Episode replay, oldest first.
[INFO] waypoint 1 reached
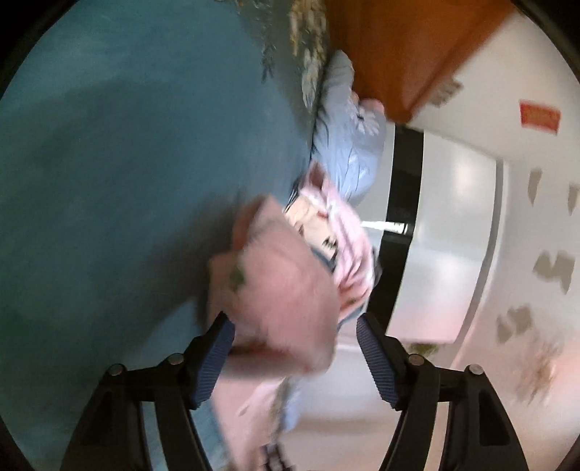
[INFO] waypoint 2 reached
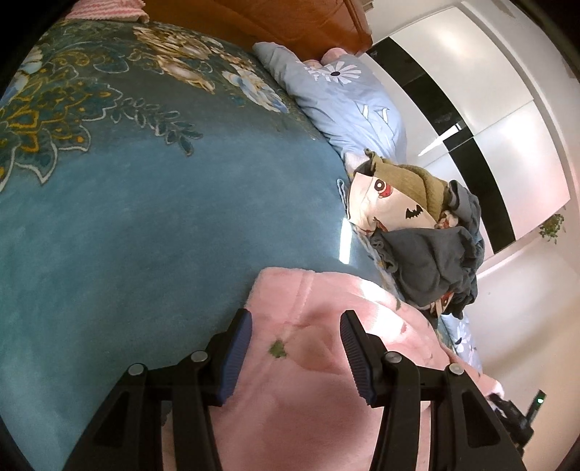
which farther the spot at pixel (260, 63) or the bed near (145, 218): spot at pixel (260, 63)
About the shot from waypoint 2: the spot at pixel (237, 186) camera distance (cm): 19.5
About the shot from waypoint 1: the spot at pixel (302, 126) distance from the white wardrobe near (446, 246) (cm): 199.6
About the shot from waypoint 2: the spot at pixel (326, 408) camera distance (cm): 10.3
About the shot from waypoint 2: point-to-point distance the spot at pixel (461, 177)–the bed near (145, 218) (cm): 199.2
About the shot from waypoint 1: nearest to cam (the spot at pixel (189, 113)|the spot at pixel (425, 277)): spot at pixel (189, 113)
